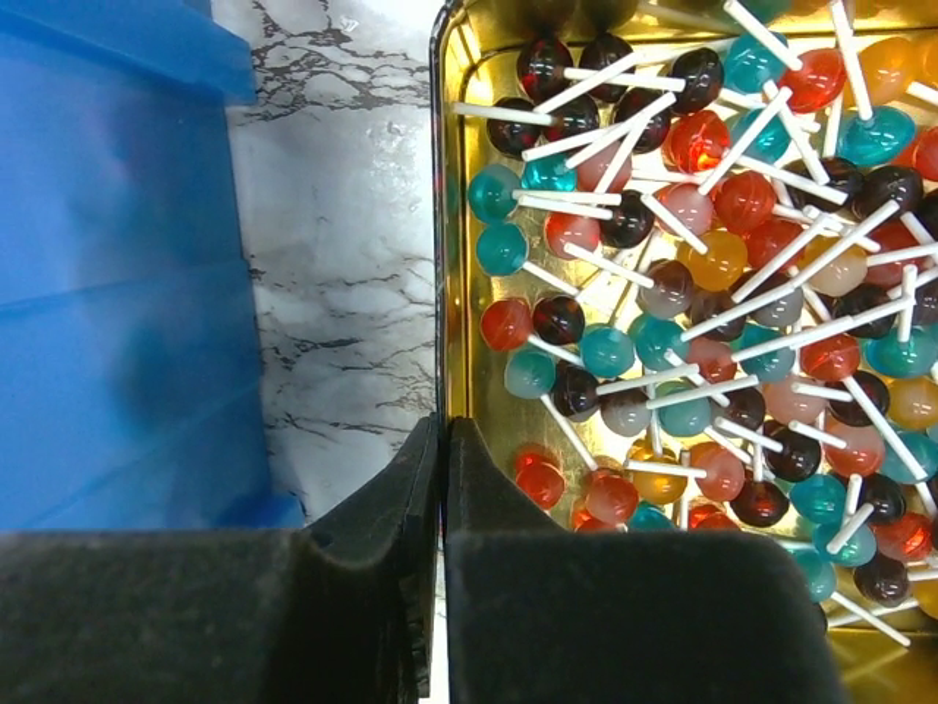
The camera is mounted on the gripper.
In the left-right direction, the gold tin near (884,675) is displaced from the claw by 125 mm to the right.
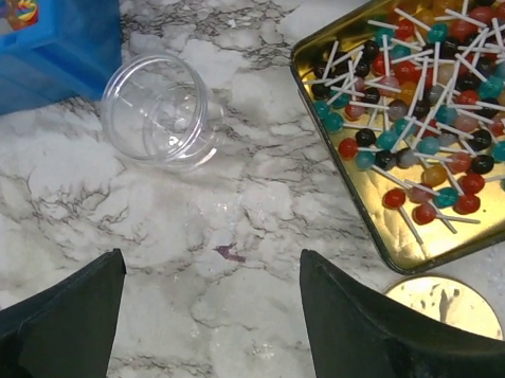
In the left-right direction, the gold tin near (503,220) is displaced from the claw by 193 mm to the right.
